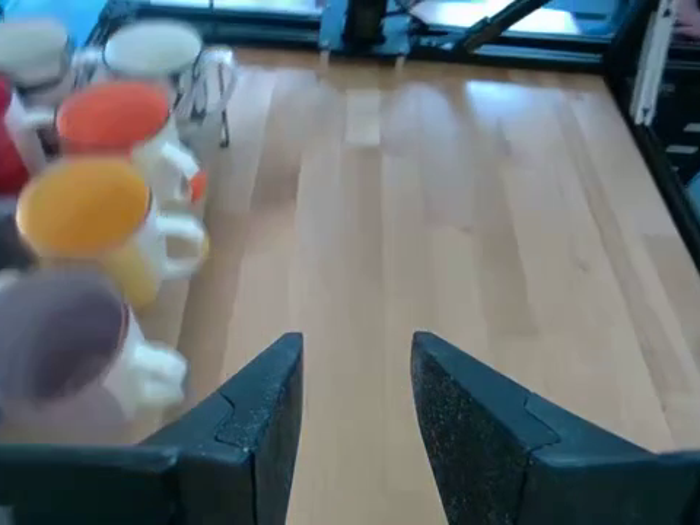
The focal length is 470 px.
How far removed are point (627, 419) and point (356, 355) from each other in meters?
0.231

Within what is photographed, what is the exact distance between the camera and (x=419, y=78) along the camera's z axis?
66.7cm

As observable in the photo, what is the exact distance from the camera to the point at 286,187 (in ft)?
1.707

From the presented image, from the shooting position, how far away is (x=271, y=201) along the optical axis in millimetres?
505

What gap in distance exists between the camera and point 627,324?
46.5 centimetres

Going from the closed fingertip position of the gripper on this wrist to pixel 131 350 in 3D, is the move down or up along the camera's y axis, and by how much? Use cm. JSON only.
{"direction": "down", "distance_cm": 2.9}

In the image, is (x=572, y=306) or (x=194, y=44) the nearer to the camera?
(x=194, y=44)

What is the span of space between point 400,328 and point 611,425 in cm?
18.8

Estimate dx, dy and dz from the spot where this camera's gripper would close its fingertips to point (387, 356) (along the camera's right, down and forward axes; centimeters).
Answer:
(3.1, 6.2, 30.6)

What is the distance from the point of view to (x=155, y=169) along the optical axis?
0.353 meters

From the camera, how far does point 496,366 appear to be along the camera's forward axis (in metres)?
0.423

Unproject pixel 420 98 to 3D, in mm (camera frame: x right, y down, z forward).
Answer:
(93, -219, 640)

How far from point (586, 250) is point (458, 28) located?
1.265 ft

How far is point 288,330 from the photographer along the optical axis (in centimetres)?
42.0

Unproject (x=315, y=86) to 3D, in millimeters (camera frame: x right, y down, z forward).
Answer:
(-47, -236, 633)

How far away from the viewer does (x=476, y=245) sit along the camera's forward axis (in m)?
0.501

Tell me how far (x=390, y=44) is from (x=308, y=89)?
14.2 cm

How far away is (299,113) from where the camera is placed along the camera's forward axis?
59.7 cm

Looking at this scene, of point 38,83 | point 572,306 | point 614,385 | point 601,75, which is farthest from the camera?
point 601,75

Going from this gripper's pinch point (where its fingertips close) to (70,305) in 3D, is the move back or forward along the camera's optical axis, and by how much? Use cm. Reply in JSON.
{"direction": "forward", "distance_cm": 16.4}

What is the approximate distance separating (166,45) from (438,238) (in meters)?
0.315

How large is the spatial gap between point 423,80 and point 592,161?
0.241 m

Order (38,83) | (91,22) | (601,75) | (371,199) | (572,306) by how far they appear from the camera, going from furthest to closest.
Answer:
(601,75) > (91,22) > (371,199) > (572,306) > (38,83)

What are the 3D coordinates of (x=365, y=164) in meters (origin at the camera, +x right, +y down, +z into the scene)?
(0.017, -0.115, 0.555)

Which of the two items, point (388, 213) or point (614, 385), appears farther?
point (388, 213)

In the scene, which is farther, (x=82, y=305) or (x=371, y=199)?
(x=371, y=199)

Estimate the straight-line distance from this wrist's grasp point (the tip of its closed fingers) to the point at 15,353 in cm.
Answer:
24.8
